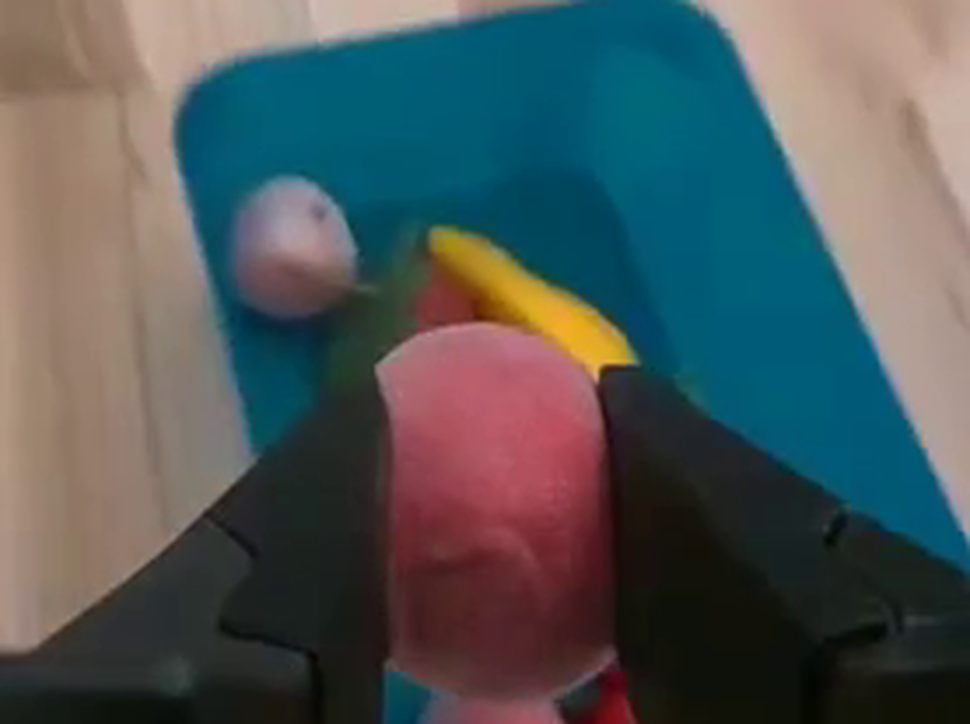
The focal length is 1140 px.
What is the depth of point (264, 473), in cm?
8.1
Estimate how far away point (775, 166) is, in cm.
24.5
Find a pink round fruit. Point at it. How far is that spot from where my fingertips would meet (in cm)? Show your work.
Where the fingertips would meet: at (487, 411), depth ≈ 10.9 cm
Pink round fruit: at (502, 613), depth ≈ 8.9 cm
Forward = object depth − fingertip depth = 8.9 − 10.9 = -2.0 cm
Right of the fingertips ≈ -0.1 cm
Down from the fingertips ≈ 1.3 cm
Straight-line distance = √(forward² + right² + down²) = √((-2.0)² + (-0.1)² + 1.3²) = 2.4 cm
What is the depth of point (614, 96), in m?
0.284
